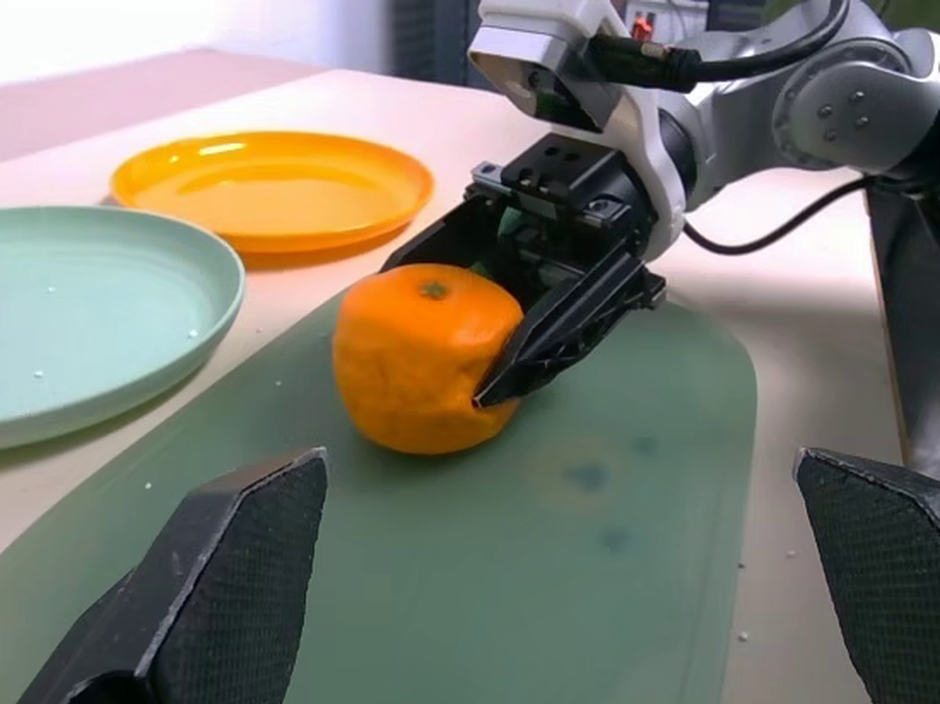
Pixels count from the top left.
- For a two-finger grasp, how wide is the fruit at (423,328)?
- ~5.4 cm
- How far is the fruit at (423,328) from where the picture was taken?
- ~21.0 cm
